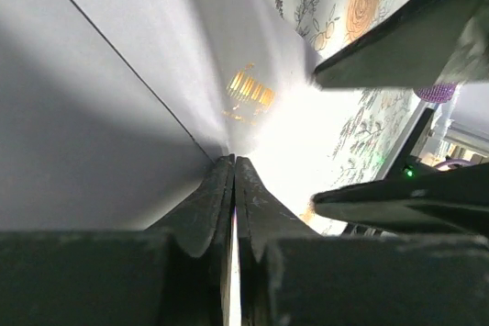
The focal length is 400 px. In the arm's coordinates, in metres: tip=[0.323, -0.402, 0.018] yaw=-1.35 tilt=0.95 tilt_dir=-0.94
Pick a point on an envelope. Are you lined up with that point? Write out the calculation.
Envelope: at (31, 73)
Spot straight below the gripper: (223, 159)
Gap right in the picture ≈ -0.061 m
Gap up in the picture ≈ 0.059 m
Picture right, in the arm's axes = (cos(yaw), sin(yaw)) = (cos(-1.35), sin(-1.35)) = (0.219, -0.976)
Picture up, in the arm's axes = (-sin(yaw), cos(yaw)) = (0.976, 0.219)
Move = gap right × picture right + gap up × picture up = -0.061 × (0.219, -0.976) + 0.059 × (0.976, 0.219) = (0.044, 0.072) m
Goal = tip + move = (0.323, -0.402) + (0.044, 0.072) = (0.367, -0.330) m
Distance to move = √(0.044² + 0.072²) = 0.084 m
Lined up (within 0.02 m)? 0.084 ≥ 0.02, so no
